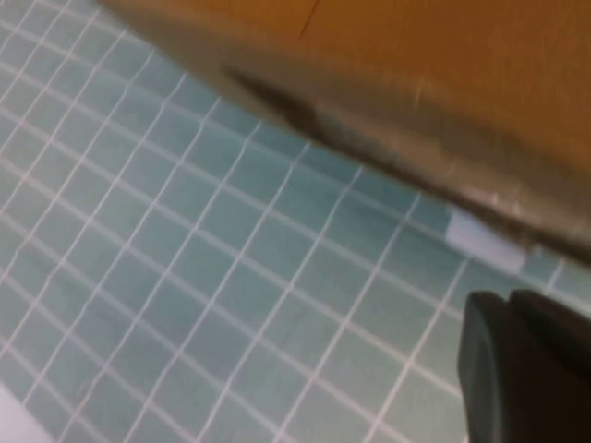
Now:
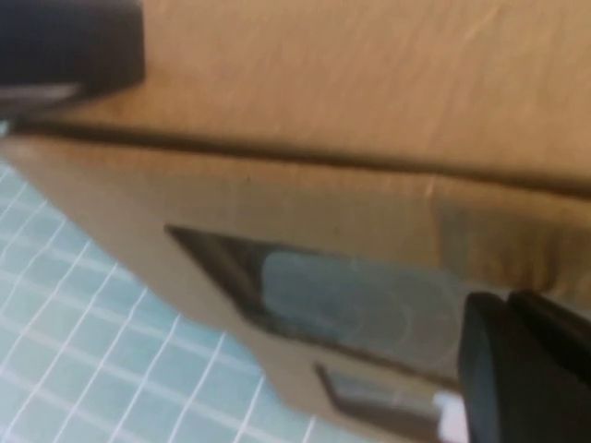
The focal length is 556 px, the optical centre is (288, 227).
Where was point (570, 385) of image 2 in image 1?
on the gripper
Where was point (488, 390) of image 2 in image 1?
on the gripper
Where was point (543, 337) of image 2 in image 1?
on the gripper
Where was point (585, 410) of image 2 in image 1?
on the gripper
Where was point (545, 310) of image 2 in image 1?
on the gripper
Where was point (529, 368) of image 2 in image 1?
on the gripper
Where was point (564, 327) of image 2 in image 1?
on the gripper
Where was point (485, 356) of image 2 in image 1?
on the gripper
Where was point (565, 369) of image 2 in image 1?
on the gripper
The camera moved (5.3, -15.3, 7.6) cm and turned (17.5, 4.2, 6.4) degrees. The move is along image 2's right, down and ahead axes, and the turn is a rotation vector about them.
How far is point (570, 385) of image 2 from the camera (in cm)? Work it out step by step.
In image 1: it moves with the camera, so can't triangulate
Estimated depth: about 7.6 cm
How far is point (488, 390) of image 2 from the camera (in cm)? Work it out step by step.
In image 1: it moves with the camera, so can't triangulate
Estimated depth: about 9.1 cm
